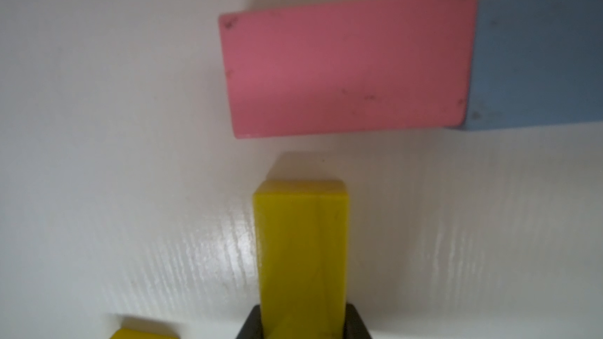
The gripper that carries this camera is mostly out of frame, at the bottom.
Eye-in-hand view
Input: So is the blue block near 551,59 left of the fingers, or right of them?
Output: right
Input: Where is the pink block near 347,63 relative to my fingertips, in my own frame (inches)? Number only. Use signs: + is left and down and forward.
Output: [-0.5, -3.4, 0.2]
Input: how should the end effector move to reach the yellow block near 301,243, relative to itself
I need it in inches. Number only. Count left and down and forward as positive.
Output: [0.0, -1.7, -0.2]
